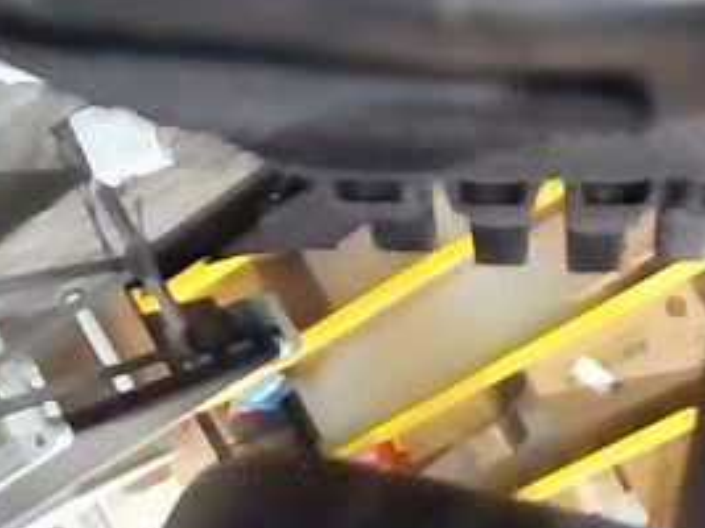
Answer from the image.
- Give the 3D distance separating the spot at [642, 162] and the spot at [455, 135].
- They're about 2.2 centimetres apart.
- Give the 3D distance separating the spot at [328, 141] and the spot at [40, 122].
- They're about 171.3 centimetres apart.
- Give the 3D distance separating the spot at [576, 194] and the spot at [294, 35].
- They're about 5.1 centimetres apart.
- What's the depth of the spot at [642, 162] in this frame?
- About 7.5 centimetres.
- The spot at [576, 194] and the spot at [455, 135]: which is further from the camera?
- It would be the spot at [576, 194].
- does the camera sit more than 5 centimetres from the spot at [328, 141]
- yes
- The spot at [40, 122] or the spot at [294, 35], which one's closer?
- The nearer one is the spot at [294, 35].
